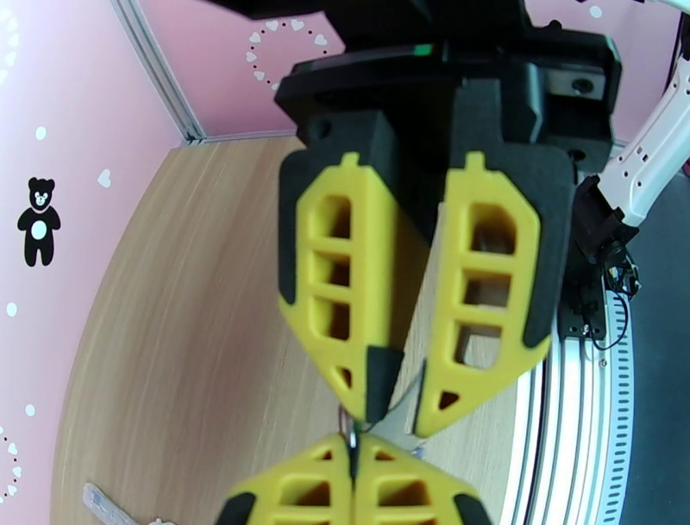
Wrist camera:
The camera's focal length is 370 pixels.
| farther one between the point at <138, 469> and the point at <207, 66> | the point at <207, 66> |
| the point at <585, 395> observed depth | 0.339 m |
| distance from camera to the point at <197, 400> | 0.417 m |
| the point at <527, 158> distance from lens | 0.062 m |
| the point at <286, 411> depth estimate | 0.395 m |
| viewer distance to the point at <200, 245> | 0.542 m |
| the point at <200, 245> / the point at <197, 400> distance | 0.247 m |
